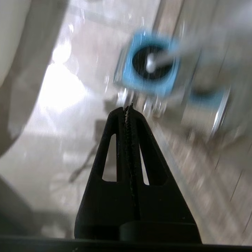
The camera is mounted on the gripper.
Pick the farther one: the surface at (239, 210) or the brush holder at (149, 63). Format: JSON
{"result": "surface at (239, 210)"}
Please compute the straight-line distance between the brush holder at (149, 63) and the surface at (0, 58). I need it in centimeters. Format: JSON
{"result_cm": 34.4}
Guess how far the surface at (72, 221) is from the lens. I need it in centimeters. Format: JSON
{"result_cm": 61.1}
Tell me whether the surface at (0, 58) is closer to the camera than the surface at (241, 120). Format: JSON
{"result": true}
what is distance of the surface at (214, 75) to the camera
I need it in centimeters. Format: JSON
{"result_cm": 60.9}
what is distance of the surface at (231, 79) to the camera
I need it in centimeters. Format: JSON
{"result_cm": 62.1}
